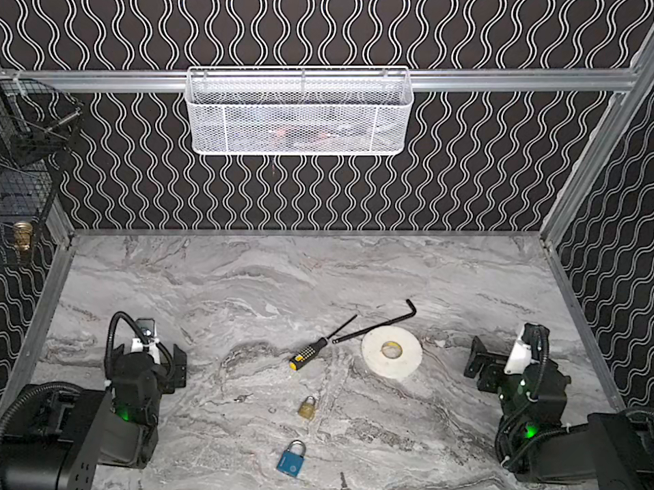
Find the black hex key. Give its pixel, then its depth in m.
(409, 303), 1.096 m
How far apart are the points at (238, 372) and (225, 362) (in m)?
0.034
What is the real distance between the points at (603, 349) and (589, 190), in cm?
34.6
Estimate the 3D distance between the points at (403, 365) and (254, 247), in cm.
43.7
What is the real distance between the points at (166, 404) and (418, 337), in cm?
51.6
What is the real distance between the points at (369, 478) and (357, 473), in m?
0.020
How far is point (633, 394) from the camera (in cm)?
97.8
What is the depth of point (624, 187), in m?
0.998
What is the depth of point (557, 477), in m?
0.643
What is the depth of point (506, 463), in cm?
71.8
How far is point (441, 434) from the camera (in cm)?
91.6
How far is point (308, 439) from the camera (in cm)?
90.6
